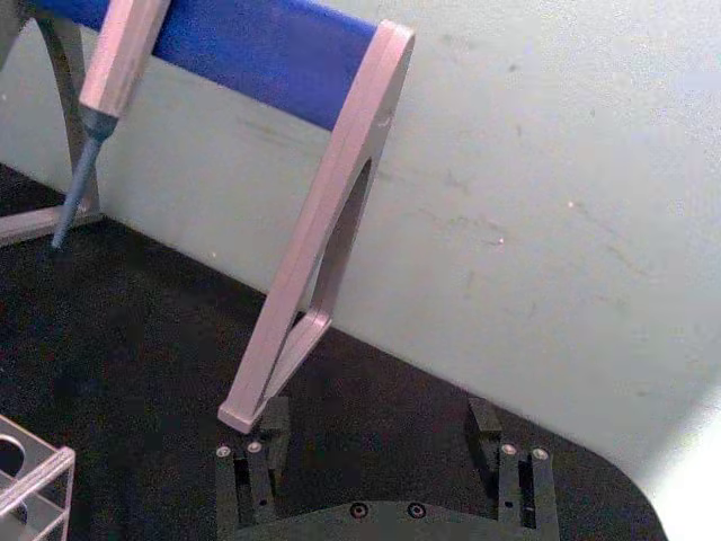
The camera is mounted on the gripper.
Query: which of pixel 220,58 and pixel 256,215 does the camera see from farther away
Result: Pixel 256,215
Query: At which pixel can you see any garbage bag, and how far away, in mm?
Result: I don't see any garbage bag in this image.
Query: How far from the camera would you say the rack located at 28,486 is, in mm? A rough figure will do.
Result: 167 millimetres
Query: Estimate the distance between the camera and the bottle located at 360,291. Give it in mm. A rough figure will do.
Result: The camera can't see the bottle from here.
